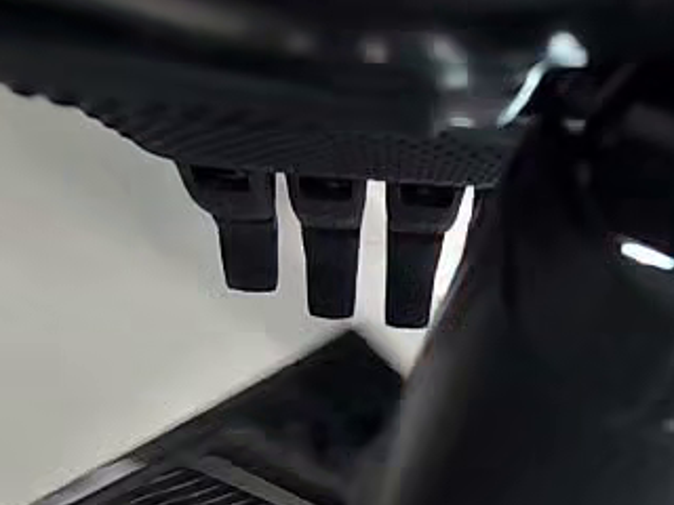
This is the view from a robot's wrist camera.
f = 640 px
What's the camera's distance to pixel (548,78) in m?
0.055 meters
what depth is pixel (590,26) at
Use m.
0.049 meters
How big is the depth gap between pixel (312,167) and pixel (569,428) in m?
0.032 meters
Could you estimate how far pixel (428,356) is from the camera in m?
0.070 meters
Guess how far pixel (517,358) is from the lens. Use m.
0.059 meters
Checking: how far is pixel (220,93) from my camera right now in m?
0.061 meters
